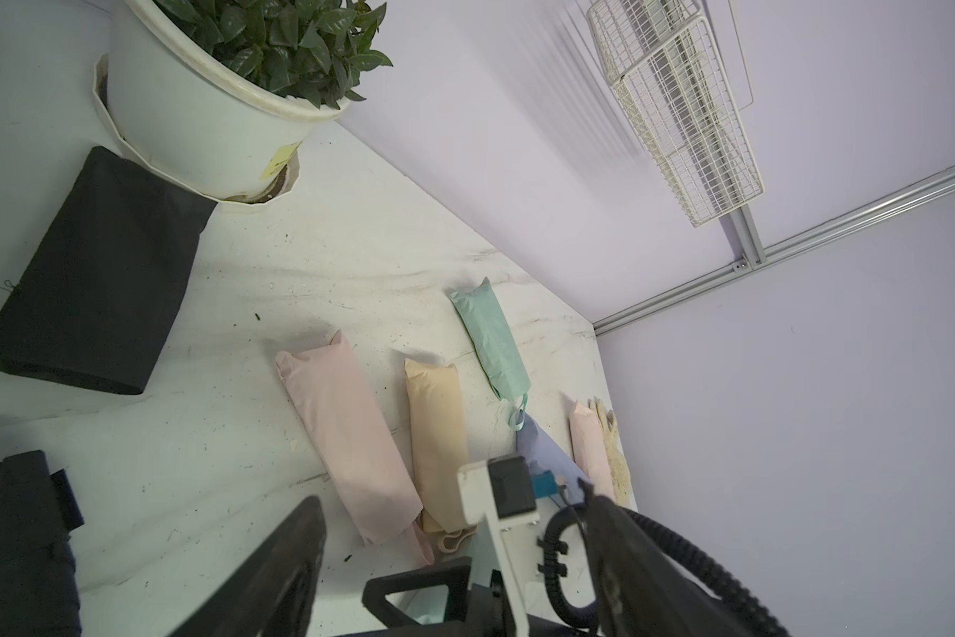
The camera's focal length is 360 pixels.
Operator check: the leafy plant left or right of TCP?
Left, judging by the image.
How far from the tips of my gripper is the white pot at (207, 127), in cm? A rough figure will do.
Estimated at 31 cm.
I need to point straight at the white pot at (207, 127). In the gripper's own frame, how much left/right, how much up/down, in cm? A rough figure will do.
Move 19 cm left and 8 cm up.
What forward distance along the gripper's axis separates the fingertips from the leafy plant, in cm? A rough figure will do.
Around 22 cm forward.
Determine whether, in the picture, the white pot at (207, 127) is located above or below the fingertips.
The white pot at (207, 127) appears above the fingertips in the picture.
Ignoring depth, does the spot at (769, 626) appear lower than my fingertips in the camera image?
Yes.
